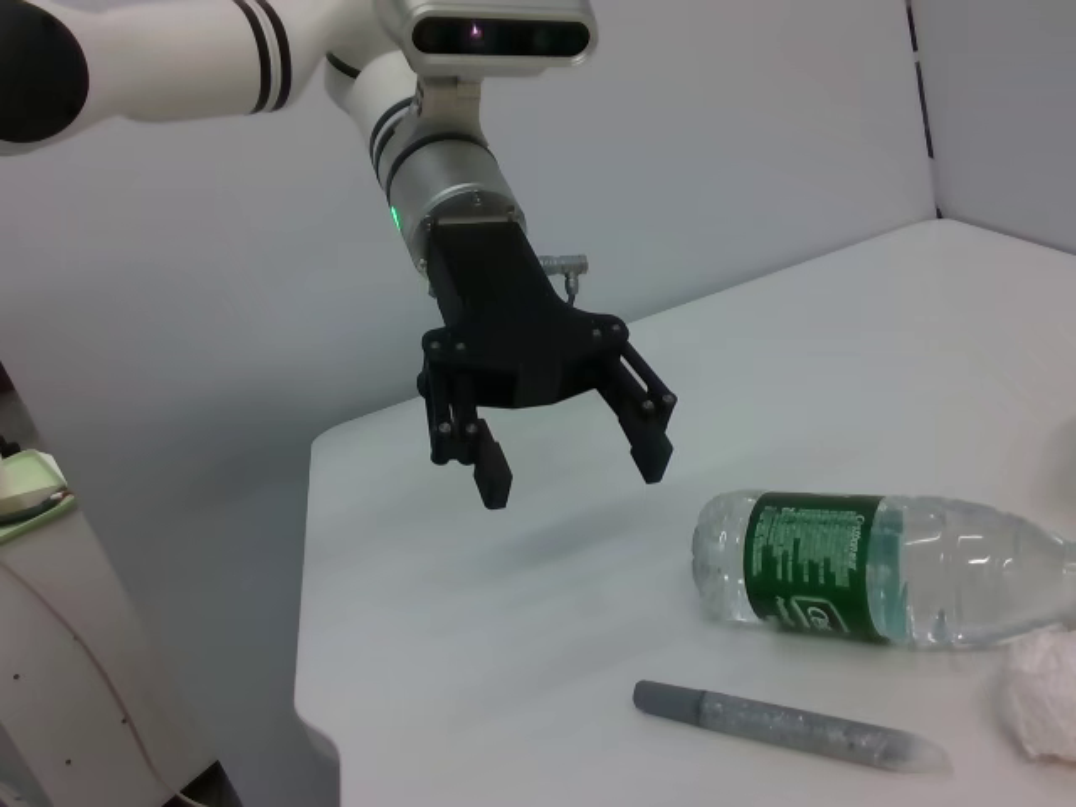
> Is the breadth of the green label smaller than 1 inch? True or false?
False
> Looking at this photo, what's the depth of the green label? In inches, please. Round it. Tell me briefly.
Its depth is about 17 inches.
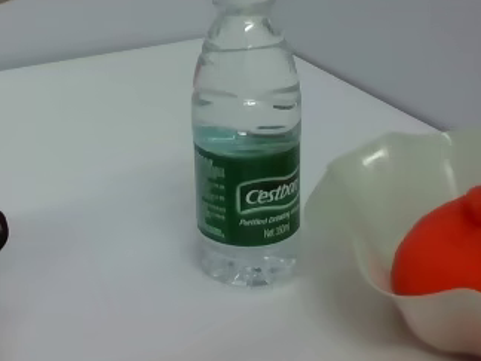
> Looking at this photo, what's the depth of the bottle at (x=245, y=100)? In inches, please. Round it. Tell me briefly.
Its depth is about 18 inches.
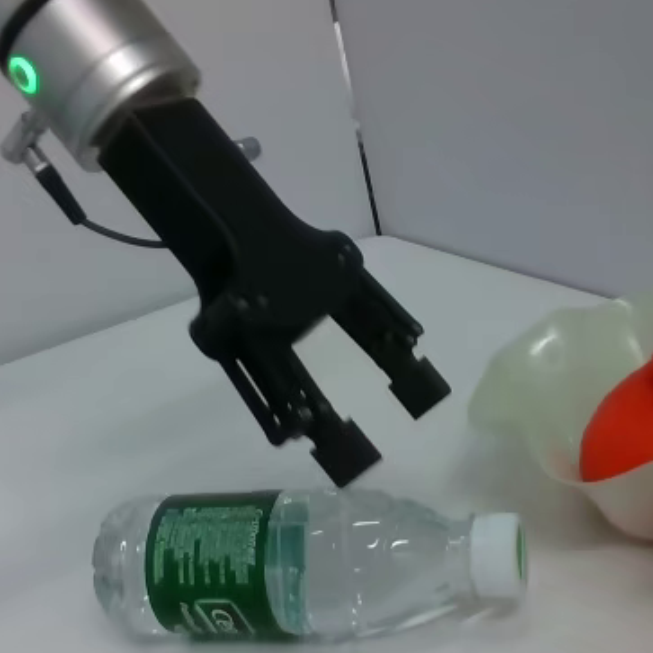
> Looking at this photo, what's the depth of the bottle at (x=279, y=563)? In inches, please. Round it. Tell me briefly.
Its depth is about 17 inches.
